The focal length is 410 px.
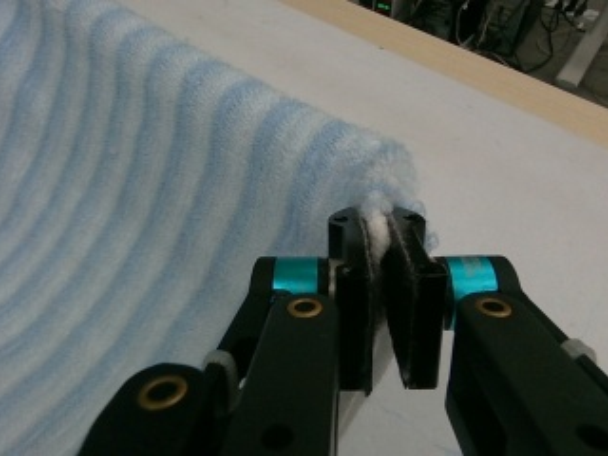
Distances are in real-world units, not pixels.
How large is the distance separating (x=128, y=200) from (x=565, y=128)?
0.254 m

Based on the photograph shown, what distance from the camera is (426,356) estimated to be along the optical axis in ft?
0.257

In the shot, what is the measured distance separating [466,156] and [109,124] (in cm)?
18.5

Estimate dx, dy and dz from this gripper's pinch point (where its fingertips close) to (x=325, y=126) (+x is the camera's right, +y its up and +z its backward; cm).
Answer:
(-0.9, 3.7, -1.4)

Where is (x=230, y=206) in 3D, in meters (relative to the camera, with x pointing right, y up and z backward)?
(-0.026, 0.008, -0.151)

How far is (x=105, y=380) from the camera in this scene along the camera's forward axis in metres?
0.148

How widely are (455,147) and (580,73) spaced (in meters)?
1.369

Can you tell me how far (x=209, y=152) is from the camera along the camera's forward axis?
0.512ft

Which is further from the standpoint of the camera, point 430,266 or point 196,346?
point 196,346

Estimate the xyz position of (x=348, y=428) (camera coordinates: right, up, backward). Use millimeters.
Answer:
(16, -73, -149)

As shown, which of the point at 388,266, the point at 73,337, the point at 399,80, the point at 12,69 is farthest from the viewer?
the point at 399,80

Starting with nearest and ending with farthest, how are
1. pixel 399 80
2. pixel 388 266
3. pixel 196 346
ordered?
1. pixel 388 266
2. pixel 196 346
3. pixel 399 80

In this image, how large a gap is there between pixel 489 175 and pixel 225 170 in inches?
5.87

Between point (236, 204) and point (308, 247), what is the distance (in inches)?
1.41

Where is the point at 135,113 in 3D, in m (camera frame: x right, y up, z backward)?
(-0.071, 0.049, -0.180)

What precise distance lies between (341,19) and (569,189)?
0.230 metres

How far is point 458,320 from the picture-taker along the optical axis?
0.222ft

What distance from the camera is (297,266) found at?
0.083 metres

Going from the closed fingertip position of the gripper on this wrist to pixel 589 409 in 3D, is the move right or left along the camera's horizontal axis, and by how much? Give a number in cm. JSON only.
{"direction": "right", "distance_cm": 1.8}

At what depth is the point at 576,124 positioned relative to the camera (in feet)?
0.830

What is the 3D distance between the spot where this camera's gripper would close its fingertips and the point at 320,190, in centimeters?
2.3

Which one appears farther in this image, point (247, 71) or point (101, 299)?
point (247, 71)

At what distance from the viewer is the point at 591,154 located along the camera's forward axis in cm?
22.9

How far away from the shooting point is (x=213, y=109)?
0.155m

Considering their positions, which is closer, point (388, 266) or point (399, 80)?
point (388, 266)

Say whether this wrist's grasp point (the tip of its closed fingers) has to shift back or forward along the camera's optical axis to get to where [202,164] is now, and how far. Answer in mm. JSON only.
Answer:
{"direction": "forward", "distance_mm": 48}

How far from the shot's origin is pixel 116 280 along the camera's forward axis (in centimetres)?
17.4
